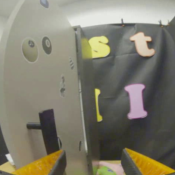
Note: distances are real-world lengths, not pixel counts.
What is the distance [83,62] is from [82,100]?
0.17 m

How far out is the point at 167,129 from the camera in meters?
0.81

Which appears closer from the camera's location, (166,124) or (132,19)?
(166,124)

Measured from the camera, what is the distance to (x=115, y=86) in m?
0.97

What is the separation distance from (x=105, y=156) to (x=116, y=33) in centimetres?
130.7

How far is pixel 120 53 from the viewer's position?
39.16 inches

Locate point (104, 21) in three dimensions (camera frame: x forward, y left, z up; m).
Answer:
(1.066, -0.167, 0.782)

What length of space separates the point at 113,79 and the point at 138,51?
14.58 inches

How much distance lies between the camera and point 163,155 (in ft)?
2.58

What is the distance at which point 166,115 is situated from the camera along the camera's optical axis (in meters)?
0.83

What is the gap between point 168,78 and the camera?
86.8cm

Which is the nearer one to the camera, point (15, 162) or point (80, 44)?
point (15, 162)

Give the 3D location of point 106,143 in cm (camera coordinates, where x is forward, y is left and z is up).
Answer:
(93.4, -16.8, -54.4)

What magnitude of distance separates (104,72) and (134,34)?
52.7 cm

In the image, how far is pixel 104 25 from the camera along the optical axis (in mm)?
1052

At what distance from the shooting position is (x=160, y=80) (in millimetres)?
893

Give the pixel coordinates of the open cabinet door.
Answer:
(41, 90)
